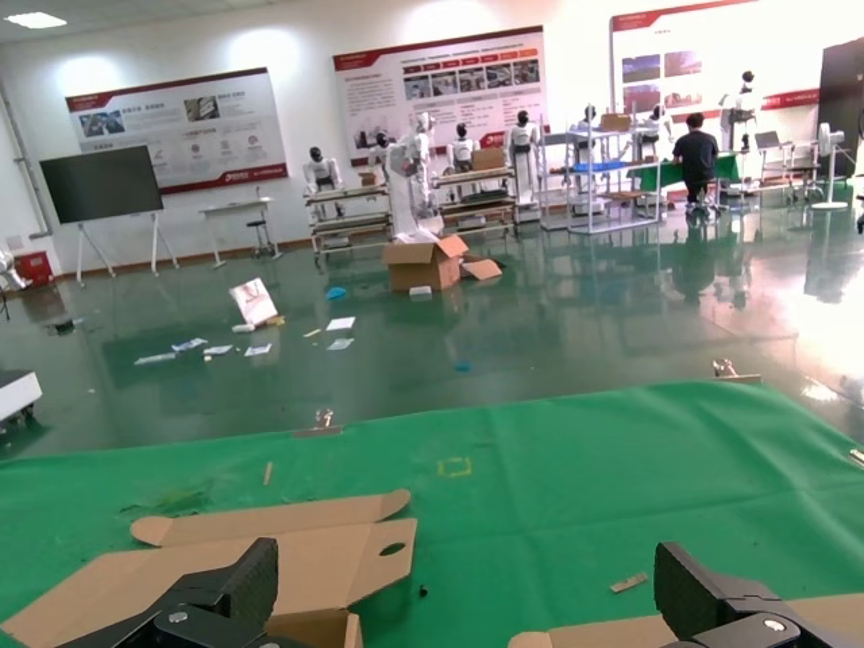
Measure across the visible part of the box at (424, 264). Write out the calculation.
Physical size ≈ 61.5 cm
Opposite edges: (389, 269), (459, 261)
Apparent size = sqrt((459 - 389)^2 + (269 - 261)^2) = 70 px
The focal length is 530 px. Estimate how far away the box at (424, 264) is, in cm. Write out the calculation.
Distance from the camera = focal length * physical size / apparent size = 530 * 61.5 / 70 = 465.6 cm
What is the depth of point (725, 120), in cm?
602.2
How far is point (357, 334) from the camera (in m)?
3.894
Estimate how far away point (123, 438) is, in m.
2.643
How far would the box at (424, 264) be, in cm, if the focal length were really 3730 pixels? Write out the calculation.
Distance from the camera = focal length * physical size / apparent size = 3730 * 61.5 / 70 = 3277.1 cm
